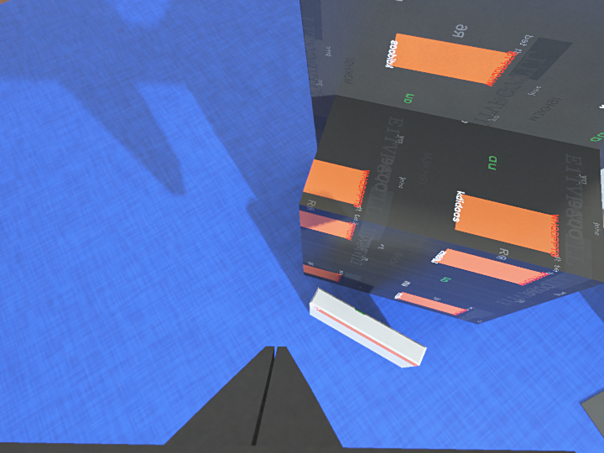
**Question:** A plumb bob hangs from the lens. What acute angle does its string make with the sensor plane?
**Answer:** 66°

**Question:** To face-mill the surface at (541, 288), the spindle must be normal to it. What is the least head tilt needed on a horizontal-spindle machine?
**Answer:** 0°

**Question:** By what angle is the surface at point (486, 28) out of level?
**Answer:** 76°

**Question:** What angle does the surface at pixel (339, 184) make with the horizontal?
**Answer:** 0°

